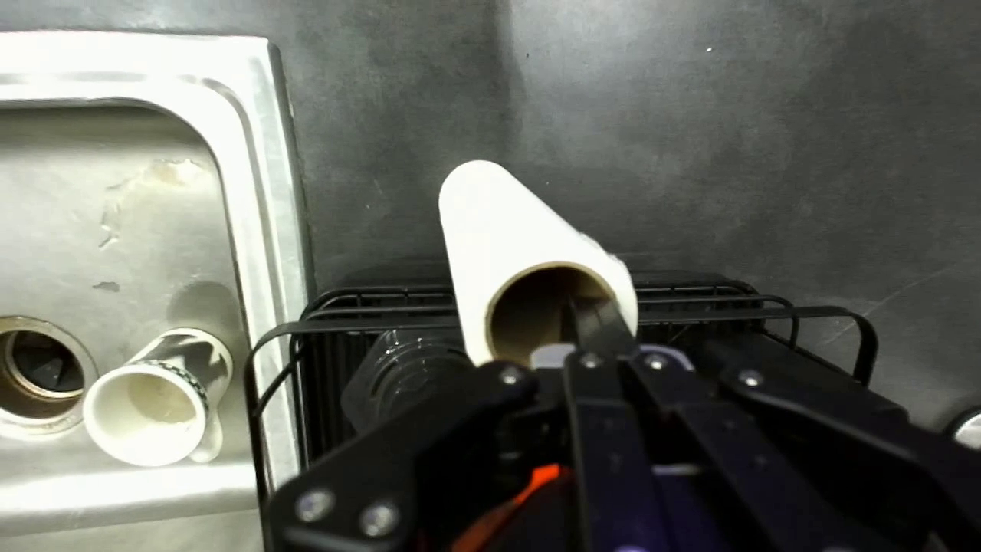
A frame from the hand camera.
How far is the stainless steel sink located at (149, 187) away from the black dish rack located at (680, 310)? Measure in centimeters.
42.8 centimetres

